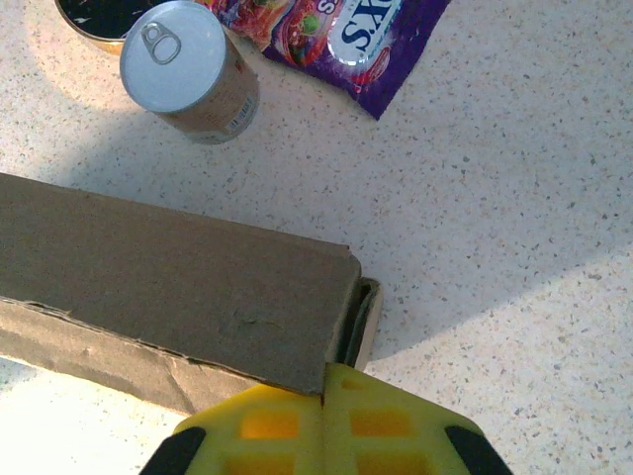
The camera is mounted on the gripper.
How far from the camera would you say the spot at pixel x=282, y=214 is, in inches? It's roughly 11.2 in from the lens.
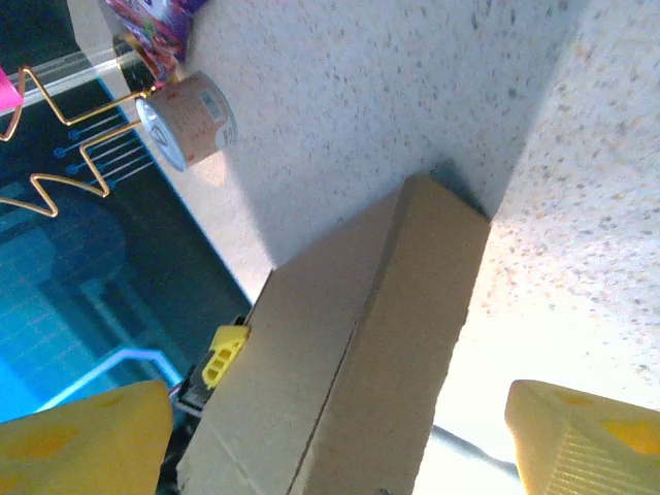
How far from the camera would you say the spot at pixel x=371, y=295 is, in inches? It's roughly 7.0 in from the lens.
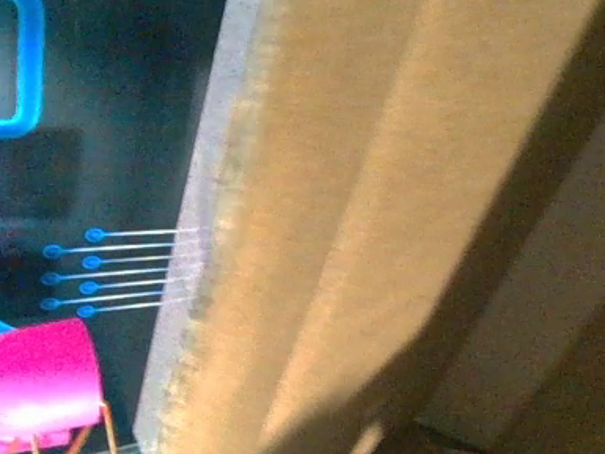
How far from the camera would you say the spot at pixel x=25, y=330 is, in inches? It's roughly 17.8 in from the lens.
